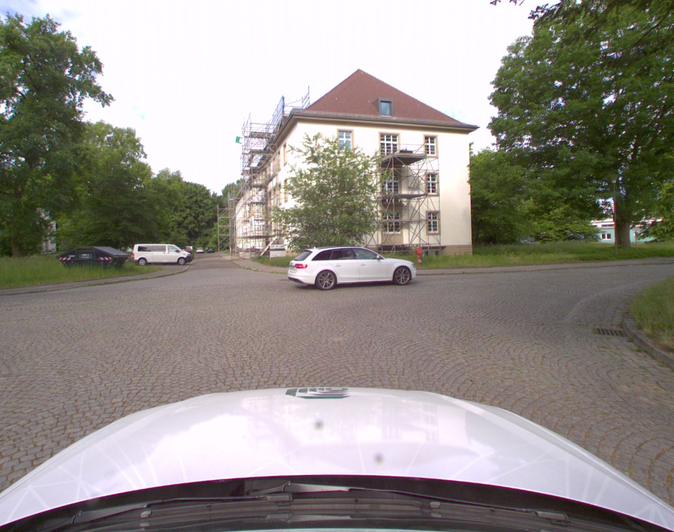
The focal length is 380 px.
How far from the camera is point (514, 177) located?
24237 mm

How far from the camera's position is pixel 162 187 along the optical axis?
59.4m

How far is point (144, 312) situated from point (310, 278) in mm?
5289

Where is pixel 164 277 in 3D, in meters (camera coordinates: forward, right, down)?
(18.94, -8.79, 0.59)

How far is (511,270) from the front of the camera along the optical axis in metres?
20.0

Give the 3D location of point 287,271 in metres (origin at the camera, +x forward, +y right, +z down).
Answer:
(12.31, -1.65, 0.17)

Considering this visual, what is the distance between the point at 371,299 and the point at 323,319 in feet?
9.41

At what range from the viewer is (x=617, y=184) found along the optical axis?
25.0 m

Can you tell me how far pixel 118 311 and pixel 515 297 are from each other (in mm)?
9957

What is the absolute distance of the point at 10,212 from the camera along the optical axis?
29351mm

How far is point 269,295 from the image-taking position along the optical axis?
11444mm

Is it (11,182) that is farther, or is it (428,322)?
(11,182)

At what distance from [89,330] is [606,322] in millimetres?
9806

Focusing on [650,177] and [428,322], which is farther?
[650,177]

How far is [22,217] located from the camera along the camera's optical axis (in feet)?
101

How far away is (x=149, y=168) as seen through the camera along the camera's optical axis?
55.3 m

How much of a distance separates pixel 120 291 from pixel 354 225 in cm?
1564

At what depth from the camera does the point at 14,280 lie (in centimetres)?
1628

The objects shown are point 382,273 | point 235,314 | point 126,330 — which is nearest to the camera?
point 126,330

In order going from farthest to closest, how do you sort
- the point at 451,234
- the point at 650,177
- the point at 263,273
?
1. the point at 451,234
2. the point at 650,177
3. the point at 263,273

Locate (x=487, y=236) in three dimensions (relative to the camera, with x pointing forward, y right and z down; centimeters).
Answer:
(5693, 2164, -430)

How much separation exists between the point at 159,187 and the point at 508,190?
52.9 meters

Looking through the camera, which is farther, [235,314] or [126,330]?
[235,314]
